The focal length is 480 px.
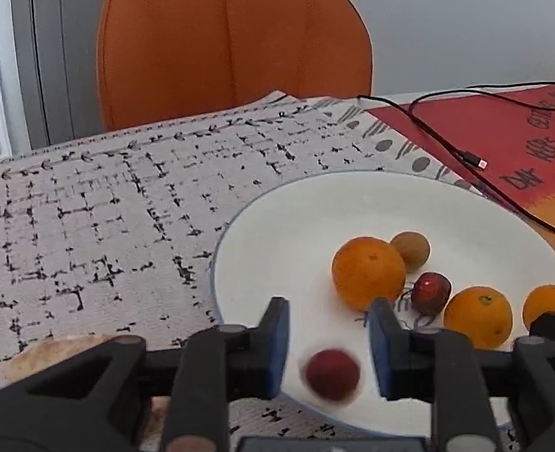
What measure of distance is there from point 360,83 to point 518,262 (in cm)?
57.8

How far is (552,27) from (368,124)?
1.800 ft

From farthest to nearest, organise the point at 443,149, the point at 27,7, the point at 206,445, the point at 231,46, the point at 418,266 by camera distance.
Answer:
the point at 27,7 → the point at 231,46 → the point at 443,149 → the point at 418,266 → the point at 206,445

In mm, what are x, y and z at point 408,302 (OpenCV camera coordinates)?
(76, 46, 271)

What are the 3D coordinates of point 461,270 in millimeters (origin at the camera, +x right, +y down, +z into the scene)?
(118, 30, 292)

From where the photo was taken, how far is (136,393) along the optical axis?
0.085m

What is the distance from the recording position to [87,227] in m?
0.322

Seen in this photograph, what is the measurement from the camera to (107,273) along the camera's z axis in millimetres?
285

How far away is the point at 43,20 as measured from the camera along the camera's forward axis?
4.312 feet

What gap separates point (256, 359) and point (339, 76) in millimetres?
738

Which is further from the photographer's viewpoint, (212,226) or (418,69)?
(418,69)

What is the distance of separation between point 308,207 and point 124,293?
12.8 cm

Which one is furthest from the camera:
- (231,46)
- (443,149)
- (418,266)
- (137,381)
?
(231,46)

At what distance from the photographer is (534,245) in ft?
0.891

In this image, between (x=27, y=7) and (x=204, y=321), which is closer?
(x=204, y=321)

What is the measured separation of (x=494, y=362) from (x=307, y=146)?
13.76 inches

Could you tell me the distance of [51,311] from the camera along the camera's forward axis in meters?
0.256

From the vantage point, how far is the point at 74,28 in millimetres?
1383

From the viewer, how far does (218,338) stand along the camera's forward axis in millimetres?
101

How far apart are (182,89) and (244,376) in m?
0.642

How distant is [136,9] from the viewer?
597 millimetres

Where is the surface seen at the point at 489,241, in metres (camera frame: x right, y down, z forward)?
(0.139, 0.011, 0.293)
